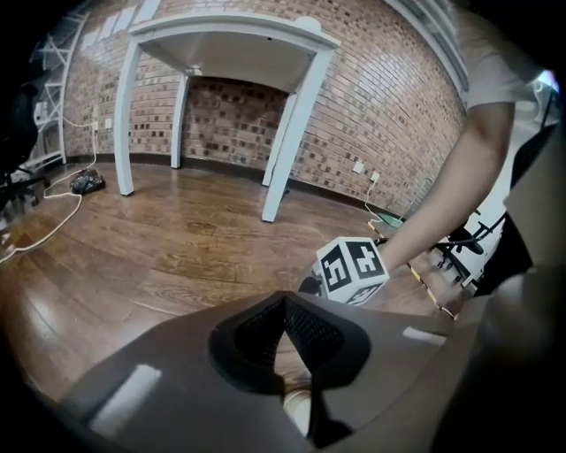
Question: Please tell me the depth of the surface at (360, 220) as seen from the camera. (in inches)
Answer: about 41.4 inches

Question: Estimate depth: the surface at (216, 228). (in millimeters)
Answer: about 455 millimeters

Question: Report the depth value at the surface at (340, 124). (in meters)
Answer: about 0.860 meters

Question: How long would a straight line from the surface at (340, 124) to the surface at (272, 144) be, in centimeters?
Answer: about 57.2 centimeters

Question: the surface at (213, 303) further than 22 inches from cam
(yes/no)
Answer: no

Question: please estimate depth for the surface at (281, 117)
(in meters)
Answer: about 0.730 meters

